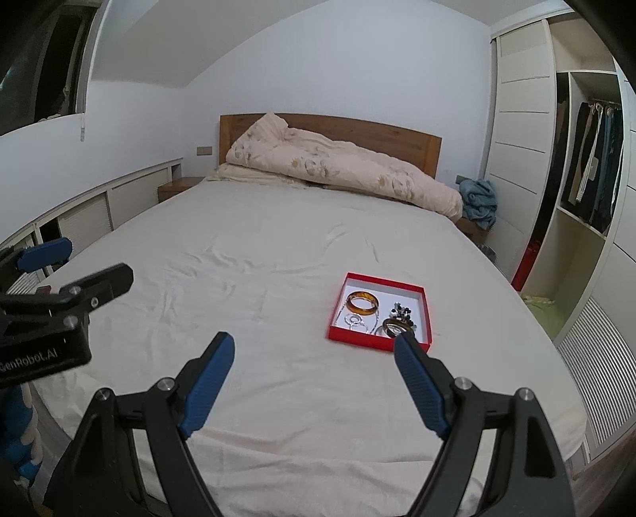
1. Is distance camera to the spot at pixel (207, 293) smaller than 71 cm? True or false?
true
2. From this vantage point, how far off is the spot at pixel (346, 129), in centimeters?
The depth is 165.5 cm.
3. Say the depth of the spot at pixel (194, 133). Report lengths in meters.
I'd say 1.785 m.
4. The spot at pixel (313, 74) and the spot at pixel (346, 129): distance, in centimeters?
Around 54.5 cm.
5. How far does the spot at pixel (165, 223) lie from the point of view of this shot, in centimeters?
Estimated at 88.5 cm.
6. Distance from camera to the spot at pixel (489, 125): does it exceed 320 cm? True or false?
false
